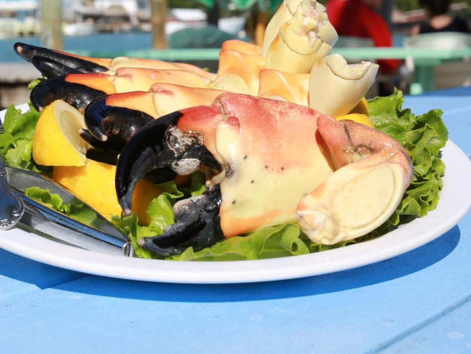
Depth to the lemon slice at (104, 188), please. That's 586 mm.
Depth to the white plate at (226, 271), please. That's 496 mm.
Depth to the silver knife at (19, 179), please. That's 595 mm.
